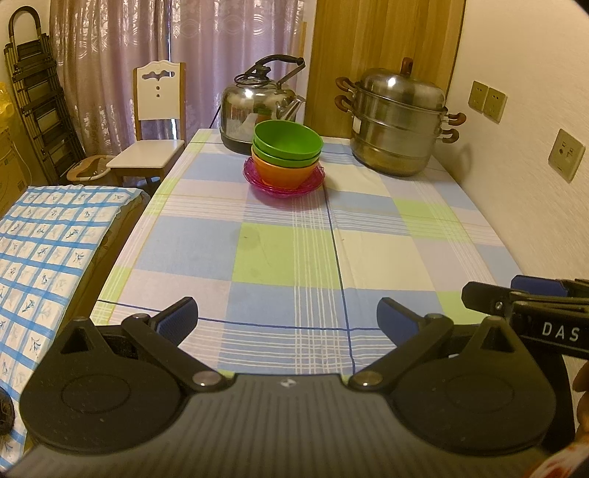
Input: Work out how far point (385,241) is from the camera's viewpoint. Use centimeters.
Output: approx. 51.8 centimeters
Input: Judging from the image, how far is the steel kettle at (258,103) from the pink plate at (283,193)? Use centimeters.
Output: approx. 29.1 centimeters
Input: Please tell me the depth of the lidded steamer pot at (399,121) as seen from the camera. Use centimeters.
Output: approx. 62.0 centimeters
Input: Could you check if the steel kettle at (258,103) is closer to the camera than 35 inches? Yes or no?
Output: yes
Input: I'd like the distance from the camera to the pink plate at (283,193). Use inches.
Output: approx. 21.8 inches
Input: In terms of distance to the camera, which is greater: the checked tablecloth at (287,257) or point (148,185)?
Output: point (148,185)
